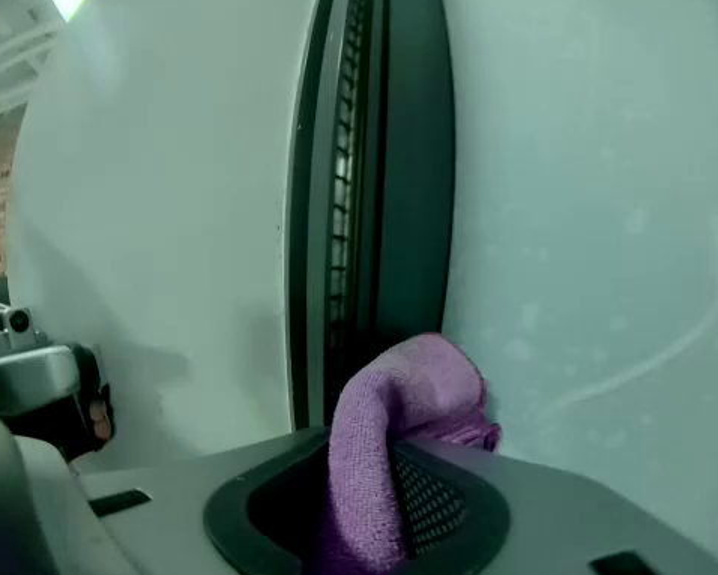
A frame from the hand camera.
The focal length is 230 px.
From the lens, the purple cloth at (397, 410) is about 9.3cm away.
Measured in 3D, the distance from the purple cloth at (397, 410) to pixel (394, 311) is 5.2cm.
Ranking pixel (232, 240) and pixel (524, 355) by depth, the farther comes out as pixel (232, 240).
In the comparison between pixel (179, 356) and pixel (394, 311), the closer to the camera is pixel (394, 311).
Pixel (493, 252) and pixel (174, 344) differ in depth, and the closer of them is pixel (493, 252).
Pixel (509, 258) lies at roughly 10.4cm from the camera.
